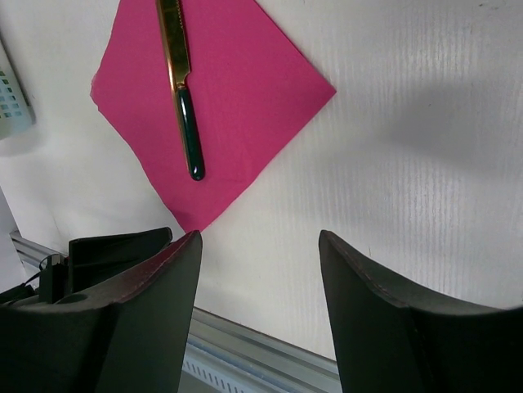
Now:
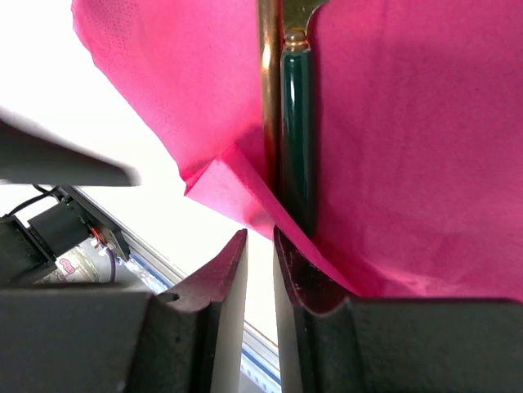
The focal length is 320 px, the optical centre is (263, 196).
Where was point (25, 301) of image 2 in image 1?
on the gripper
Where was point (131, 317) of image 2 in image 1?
on the gripper
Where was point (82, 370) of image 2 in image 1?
on the gripper
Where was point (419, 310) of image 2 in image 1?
on the gripper
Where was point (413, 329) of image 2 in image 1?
on the gripper
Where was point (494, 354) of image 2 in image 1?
on the gripper
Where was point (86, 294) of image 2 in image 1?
on the gripper
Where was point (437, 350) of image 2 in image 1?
on the gripper
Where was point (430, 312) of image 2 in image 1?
on the gripper
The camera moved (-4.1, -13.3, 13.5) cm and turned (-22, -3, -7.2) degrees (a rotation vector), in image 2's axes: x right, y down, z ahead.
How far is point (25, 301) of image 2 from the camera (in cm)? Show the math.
Same point in image 1: it moves with the camera, so can't triangulate
Depth by eye ~ 3.4 cm
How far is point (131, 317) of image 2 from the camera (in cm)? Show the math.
Same point in image 1: it moves with the camera, so can't triangulate
Depth by eye ~ 3.3 cm
